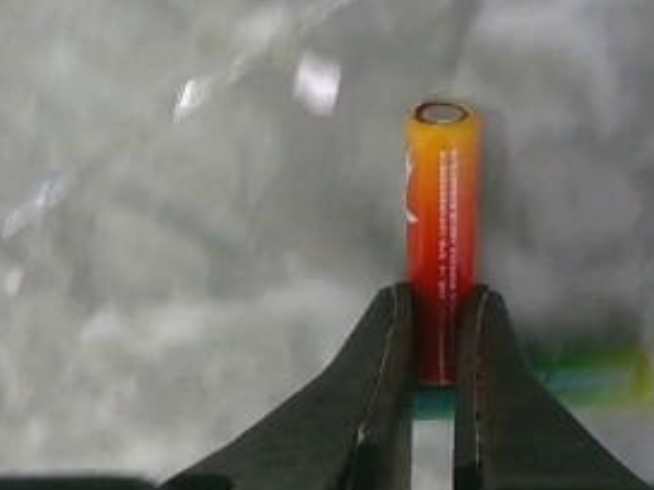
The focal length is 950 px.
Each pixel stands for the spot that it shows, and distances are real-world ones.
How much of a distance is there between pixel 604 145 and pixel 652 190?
0.036ft

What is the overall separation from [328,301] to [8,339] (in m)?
0.054

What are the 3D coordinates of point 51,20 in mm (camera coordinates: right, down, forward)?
(-38, -31, 137)

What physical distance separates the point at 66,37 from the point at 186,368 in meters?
0.059

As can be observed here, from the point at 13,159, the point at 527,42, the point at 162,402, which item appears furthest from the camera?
the point at 162,402

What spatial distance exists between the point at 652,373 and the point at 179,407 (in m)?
0.082

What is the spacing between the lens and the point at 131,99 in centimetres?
14.2

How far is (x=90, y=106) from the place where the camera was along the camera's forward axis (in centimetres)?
14.3

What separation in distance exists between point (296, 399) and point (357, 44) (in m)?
0.055

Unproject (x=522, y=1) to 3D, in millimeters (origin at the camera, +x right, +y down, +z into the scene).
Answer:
(27, -34, 126)

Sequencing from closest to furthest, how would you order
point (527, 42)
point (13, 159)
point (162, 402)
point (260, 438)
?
point (260, 438), point (527, 42), point (13, 159), point (162, 402)

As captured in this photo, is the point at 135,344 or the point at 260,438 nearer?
the point at 260,438

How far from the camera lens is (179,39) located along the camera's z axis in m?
0.136

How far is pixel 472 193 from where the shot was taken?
0.453ft

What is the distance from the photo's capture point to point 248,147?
0.143m

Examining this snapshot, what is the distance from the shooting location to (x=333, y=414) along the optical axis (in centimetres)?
9.5

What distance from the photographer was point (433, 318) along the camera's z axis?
0.425 ft

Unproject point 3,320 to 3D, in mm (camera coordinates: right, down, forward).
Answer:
(-52, 12, 165)

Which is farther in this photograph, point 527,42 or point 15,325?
point 15,325

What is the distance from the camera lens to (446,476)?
0.077 meters

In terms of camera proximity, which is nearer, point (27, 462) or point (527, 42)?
point (527, 42)

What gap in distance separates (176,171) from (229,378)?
0.039m

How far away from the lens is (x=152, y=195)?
15.0 centimetres
